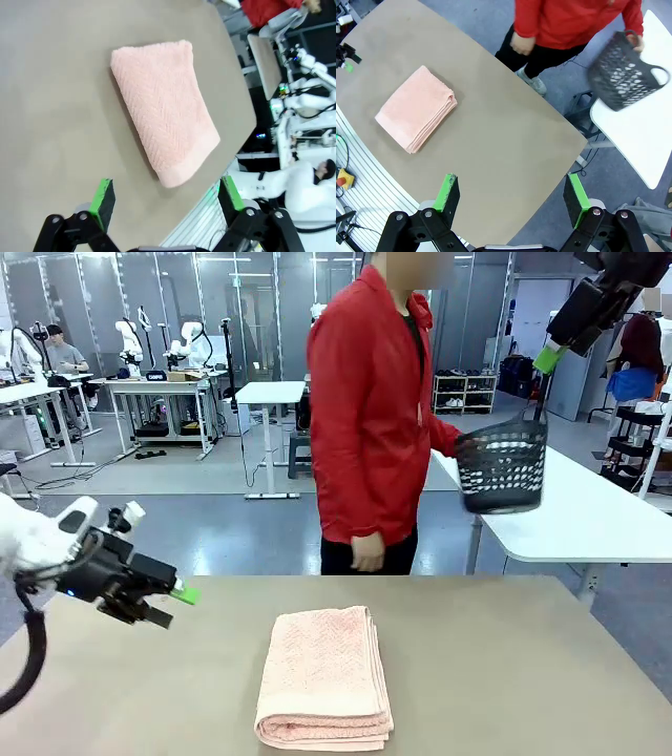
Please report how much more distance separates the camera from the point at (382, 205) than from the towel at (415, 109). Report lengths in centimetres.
9.9
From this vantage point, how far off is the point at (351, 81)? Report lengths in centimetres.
61.7
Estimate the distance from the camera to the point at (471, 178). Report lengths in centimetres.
64.4
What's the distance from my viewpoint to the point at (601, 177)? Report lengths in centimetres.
167.4
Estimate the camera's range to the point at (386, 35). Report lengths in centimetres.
66.1
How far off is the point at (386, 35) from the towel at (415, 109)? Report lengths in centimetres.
41.5
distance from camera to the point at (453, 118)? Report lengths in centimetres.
66.1
